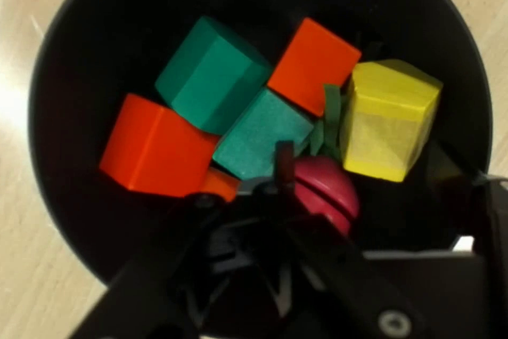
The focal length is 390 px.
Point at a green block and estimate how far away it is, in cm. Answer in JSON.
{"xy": [263, 129], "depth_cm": 16.4}
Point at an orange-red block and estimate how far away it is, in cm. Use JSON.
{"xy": [313, 64], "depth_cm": 15.9}
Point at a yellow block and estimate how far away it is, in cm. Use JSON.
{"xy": [388, 120], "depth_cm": 15.0}
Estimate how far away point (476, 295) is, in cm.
8.2
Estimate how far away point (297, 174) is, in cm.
16.7
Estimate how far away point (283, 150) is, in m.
0.15
